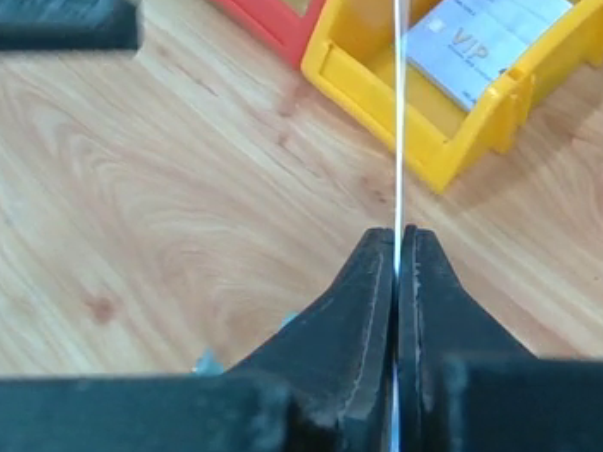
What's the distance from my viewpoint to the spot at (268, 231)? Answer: Looks like 43.1 centimeters.
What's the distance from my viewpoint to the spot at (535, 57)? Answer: Looks like 35.8 centimeters.
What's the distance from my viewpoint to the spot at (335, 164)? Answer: Looks like 44.3 centimeters.
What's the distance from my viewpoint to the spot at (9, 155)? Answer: Looks like 48.7 centimeters.
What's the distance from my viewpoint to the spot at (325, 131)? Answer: Looks like 45.4 centimeters.
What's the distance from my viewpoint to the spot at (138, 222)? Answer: Looks like 44.9 centimeters.
